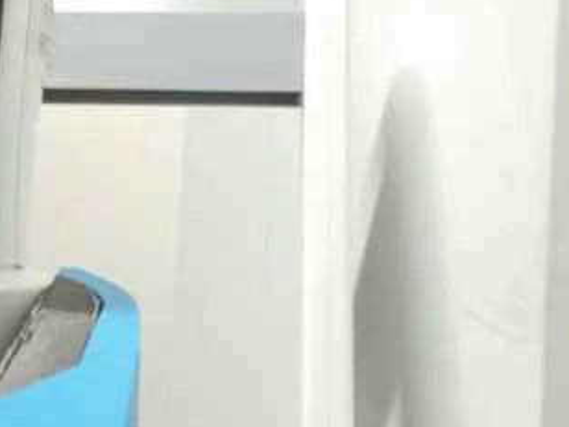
Question: Which one is closer to the lens, the point at (181, 396) or the point at (302, 56), in this image?
Answer: The point at (302, 56)

Question: please estimate depth for the point at (326, 403)
Answer: 31.8 centimetres

Question: Okay, the point at (266, 359) versus the point at (479, 352): which one's closer to the camera?
Answer: The point at (479, 352)

Question: What is the direct line distance between the point at (501, 230) and the point at (479, 352)?
Answer: 5.1 centimetres

Question: Calculate the distance from the point at (181, 396) to the point at (460, 58).
Answer: 35.1 centimetres

Question: Is the point at (501, 230) more than 76 centimetres from where the picture was taken?
Answer: No

Question: From this vantage point, how far off is the point at (460, 58)?
Answer: 36.1 centimetres

